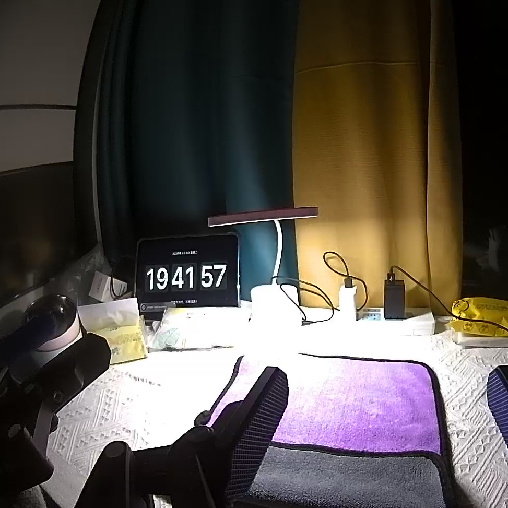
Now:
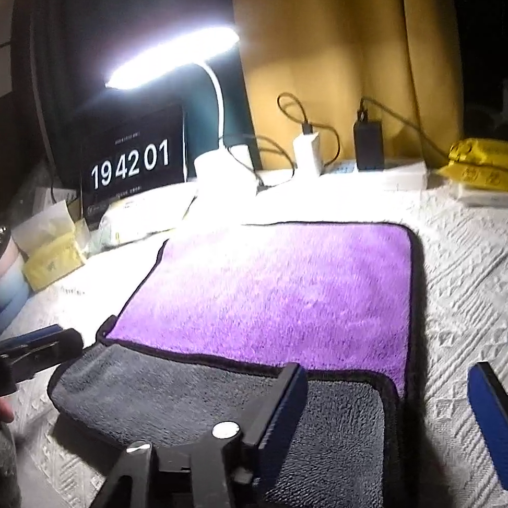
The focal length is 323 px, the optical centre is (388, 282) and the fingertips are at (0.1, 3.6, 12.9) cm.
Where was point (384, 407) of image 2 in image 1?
[436, 466]
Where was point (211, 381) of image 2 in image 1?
[321, 460]
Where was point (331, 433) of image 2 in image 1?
[407, 481]
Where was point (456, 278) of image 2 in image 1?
[462, 398]
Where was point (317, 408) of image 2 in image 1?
[396, 470]
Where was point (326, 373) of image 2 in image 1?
[396, 453]
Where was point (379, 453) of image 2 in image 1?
[439, 487]
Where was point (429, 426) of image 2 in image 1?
[457, 477]
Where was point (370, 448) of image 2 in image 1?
[432, 486]
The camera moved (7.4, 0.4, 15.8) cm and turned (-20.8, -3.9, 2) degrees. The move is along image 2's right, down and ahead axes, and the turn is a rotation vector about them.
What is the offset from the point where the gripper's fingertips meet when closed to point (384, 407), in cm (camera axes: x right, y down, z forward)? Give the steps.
Match in image 1: (436, 466)
Lens distortion: too large to triangulate
Estimated depth ≈ 15.9 cm
Right of the camera ≈ -0.2 cm
Down from the camera ≈ 6.5 cm
From the fingertips = (right, down, depth) - fingertips = (-0.2, 6.5, 15.9) - (0.1, 3.6, 12.9) = (-0.3, 2.9, 3.0) cm
Would closing now pinch that exact spot? no
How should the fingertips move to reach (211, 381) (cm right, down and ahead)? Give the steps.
Match in image 1: (321, 460)
Lens distortion: too large to triangulate
Estimated depth ≈ 18.2 cm
Right of the camera ≈ -11.6 cm
Down from the camera ≈ 6.5 cm
From the fingertips = (right, down, depth) - fingertips = (-11.6, 6.5, 18.2) - (0.1, 3.6, 12.9) = (-11.7, 2.9, 5.3) cm
Would closing now pinch that exact spot? no
